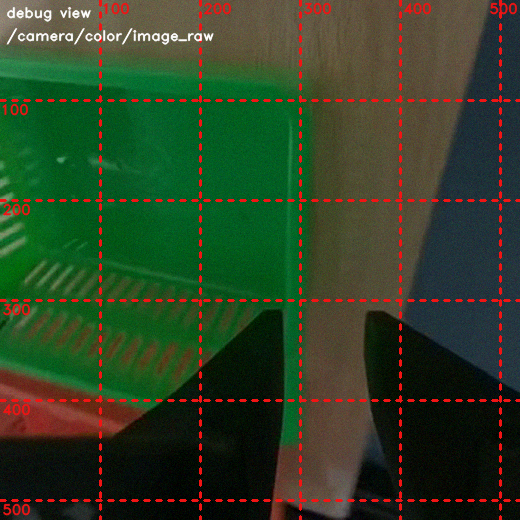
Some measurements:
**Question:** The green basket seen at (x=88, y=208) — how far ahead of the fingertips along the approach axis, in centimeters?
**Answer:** ~14.2 cm.

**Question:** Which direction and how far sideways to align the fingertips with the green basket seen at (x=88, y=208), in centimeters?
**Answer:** Left: 10.5 cm.

